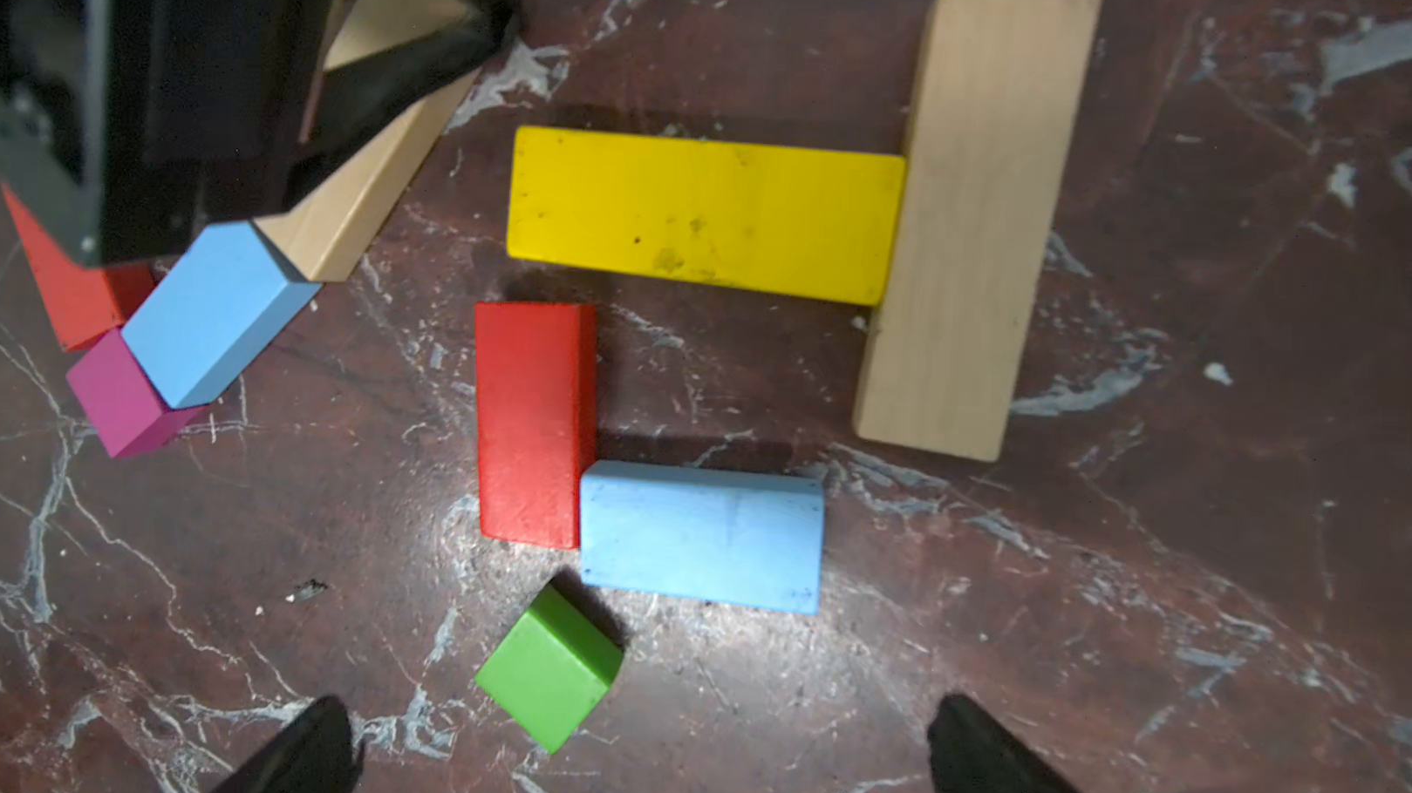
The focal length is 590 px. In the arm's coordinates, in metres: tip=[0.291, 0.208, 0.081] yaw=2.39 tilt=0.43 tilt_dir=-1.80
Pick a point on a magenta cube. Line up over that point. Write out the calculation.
Magenta cube: at (131, 415)
Where the gripper would land: (690, 583)
Gap right in the image ≈ -0.179 m
Gap up in the image ≈ 0.032 m
Image right, in the arm's axes = (cos(yaw), sin(yaw)) = (cos(2.39), sin(2.39)) = (-0.731, 0.683)
Image up, in the arm's axes = (-sin(yaw), cos(yaw)) = (-0.683, -0.731)
Move = gap right × image right + gap up × image up = -0.179 × (-0.731, 0.683) + 0.032 × (-0.683, -0.731) = (0.109, -0.146) m
Target = tip + move = (0.291, 0.208) + (0.109, -0.146) = (0.400, 0.062) m
Length of the move = √(0.109² + (-0.146)²) = 0.182 m
Lined up to begin with (within 0.02 m)? 0.182 ≥ 0.02, so no
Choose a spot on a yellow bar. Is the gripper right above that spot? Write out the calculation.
Yellow bar: at (770, 219)
Where the gripper would land: (690, 583)
Gap right in the image ≈ 0.017 m
Gap up in the image ≈ 0.083 m
Image right, in the arm's axes = (cos(yaw), sin(yaw)) = (cos(2.39), sin(2.39)) = (-0.731, 0.683)
Image up, in the arm's axes = (-sin(yaw), cos(yaw)) = (-0.683, -0.731)
Move = gap right × image right + gap up × image up = 0.017 × (-0.731, 0.683) + 0.083 × (-0.683, -0.731) = (-0.069, -0.049) m
Target = tip + move = (0.291, 0.208) + (-0.069, -0.049) = (0.222, 0.159) m
Length of the move = √((-0.069)² + (-0.049)²) = 0.085 m
Lined up (within 0.02 m)? 0.085 ≥ 0.02, so no
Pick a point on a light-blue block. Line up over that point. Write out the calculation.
Light-blue block: at (706, 535)
Where the gripper would land: (690, 583)
Gap right in the image ≈ 0.004 m
Gap up in the image ≈ 0.012 m
Image right, in the arm's axes = (cos(yaw), sin(yaw)) = (cos(2.39), sin(2.39)) = (-0.731, 0.683)
Image up, in the arm's axes = (-sin(yaw), cos(yaw)) = (-0.683, -0.731)
Move = gap right × image right + gap up × image up = 0.004 × (-0.731, 0.683) + 0.012 × (-0.683, -0.731) = (-0.011, -0.006) m
Target = tip + move = (0.291, 0.208) + (-0.011, -0.006) = (0.280, 0.202) m
Length of the move = √((-0.011)² + (-0.006)²) = 0.013 m
Lined up to begin with (within 0.02 m)? 0.013 < 0.02, so yes
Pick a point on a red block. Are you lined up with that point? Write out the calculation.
Red block: at (538, 433)
Where the gripper would land: (690, 583)
Gap right in the image ≈ -0.040 m
Gap up in the image ≈ 0.034 m
Image right, in the arm's axes = (cos(yaw), sin(yaw)) = (cos(2.39), sin(2.39)) = (-0.731, 0.683)
Image up, in the arm's axes = (-sin(yaw), cos(yaw)) = (-0.683, -0.731)
Move = gap right × image right + gap up × image up = -0.040 × (-0.731, 0.683) + 0.034 × (-0.683, -0.731) = (0.006, -0.052) m
Target = tip + move = (0.291, 0.208) + (0.006, -0.052) = (0.297, 0.156) m
Length of the move = √(0.006² + (-0.052)²) = 0.052 m
Lined up (within 0.02 m)? 0.052 ≥ 0.02, so no
